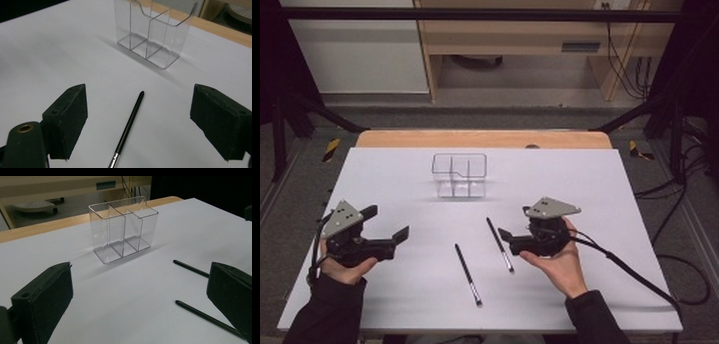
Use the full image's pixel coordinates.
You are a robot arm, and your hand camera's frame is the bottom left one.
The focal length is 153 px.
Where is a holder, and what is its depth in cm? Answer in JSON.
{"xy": [124, 233], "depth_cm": 28.5}
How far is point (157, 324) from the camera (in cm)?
22.0
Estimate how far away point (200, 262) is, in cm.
33.2
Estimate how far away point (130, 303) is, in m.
0.245
